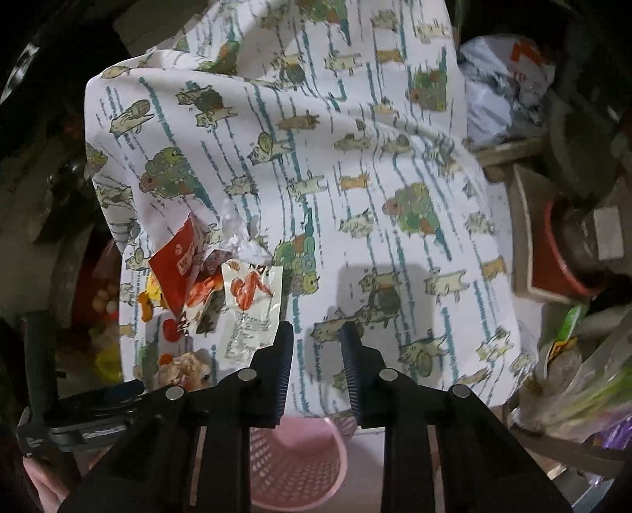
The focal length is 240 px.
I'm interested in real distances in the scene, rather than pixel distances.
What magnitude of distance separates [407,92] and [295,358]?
382 mm

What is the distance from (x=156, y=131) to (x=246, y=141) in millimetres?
102

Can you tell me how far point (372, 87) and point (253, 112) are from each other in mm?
185

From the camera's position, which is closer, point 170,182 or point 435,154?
point 170,182

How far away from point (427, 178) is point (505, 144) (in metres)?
0.303

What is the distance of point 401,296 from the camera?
0.238 meters

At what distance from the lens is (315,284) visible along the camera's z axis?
263 millimetres

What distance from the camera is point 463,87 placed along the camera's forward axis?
232mm

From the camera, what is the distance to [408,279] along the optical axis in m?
0.244

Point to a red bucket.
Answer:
(558, 259)

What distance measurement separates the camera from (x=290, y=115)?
0.688 feet

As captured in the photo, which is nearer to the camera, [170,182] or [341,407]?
[341,407]

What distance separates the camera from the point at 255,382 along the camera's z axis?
74 mm

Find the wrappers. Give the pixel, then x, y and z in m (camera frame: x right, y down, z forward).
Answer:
(249, 308), at (-0.070, 0.045, 0.248)

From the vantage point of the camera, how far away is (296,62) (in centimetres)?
22.9

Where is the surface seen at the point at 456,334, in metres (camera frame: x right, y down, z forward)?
(0.142, 0.070, 0.210)

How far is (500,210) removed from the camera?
1.387 feet

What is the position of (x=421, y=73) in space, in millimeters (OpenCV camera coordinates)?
(148, -270, 238)

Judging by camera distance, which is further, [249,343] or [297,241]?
[297,241]
